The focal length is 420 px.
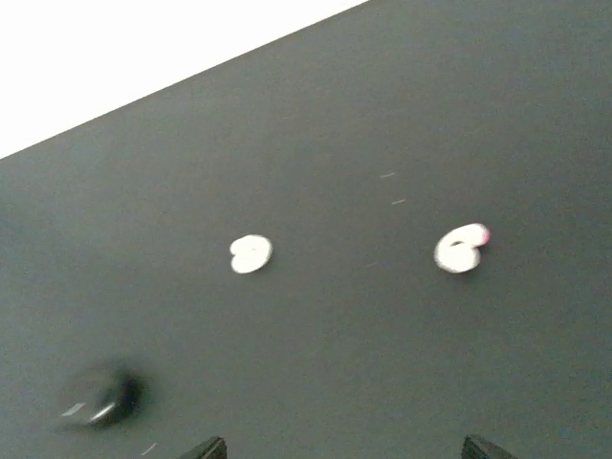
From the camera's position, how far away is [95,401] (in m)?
0.29

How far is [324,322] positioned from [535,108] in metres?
0.20

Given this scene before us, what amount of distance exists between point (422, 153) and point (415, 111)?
1.58 inches

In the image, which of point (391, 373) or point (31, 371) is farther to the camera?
point (31, 371)

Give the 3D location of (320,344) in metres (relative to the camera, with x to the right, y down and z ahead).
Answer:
(0.010, 0.071, 0.256)

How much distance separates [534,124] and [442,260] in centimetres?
10.9

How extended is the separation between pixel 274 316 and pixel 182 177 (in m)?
0.19

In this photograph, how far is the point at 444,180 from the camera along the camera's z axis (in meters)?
0.27

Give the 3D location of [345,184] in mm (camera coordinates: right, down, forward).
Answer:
(30, -34, 305)

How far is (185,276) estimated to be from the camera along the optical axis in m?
0.34

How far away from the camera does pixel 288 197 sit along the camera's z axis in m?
0.33

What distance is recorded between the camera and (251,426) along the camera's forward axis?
0.831 feet

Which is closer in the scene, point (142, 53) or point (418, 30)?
point (418, 30)

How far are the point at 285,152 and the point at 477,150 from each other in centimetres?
15.5

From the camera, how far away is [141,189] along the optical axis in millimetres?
423

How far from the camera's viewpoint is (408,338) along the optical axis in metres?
0.23

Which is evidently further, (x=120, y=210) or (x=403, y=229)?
(x=120, y=210)

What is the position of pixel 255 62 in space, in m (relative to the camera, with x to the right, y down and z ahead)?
(-0.051, -0.174, 0.435)

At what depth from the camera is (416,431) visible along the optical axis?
0.21 m

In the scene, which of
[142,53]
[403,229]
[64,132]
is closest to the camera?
[403,229]

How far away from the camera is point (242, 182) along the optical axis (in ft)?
1.17

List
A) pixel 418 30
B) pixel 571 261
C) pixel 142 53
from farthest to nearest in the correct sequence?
pixel 142 53 → pixel 418 30 → pixel 571 261

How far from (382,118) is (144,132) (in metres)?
0.28
